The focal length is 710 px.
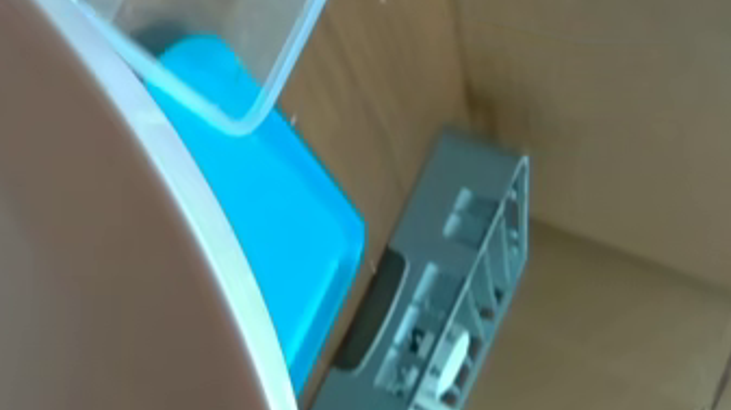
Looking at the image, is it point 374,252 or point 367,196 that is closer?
point 367,196

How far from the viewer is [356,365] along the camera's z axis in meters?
0.785

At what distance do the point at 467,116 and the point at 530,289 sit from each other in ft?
1.524

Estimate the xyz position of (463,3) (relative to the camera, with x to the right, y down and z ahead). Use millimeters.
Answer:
(94, -197, 726)

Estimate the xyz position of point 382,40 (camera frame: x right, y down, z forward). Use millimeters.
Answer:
(13, -135, 602)

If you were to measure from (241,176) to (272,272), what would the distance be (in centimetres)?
12.0

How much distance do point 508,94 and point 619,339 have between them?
580 mm

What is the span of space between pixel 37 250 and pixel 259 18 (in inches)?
6.51

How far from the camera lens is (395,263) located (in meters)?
0.814

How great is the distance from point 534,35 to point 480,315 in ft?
1.985

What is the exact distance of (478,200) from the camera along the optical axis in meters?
0.822

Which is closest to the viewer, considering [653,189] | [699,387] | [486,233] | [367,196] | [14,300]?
[14,300]

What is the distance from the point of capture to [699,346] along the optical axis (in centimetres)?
120.1

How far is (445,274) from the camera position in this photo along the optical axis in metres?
0.803

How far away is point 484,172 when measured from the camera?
2.730 ft

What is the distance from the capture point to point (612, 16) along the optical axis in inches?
25.28

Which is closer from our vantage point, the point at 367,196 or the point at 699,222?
the point at 367,196

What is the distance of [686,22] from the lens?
1.987 feet

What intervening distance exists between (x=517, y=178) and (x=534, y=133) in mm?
68

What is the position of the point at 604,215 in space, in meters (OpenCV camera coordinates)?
(0.361, 0.019, 1.111)

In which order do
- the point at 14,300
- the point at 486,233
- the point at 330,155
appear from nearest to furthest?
the point at 14,300 < the point at 330,155 < the point at 486,233

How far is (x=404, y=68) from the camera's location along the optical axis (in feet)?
2.195

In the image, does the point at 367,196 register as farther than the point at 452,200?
No
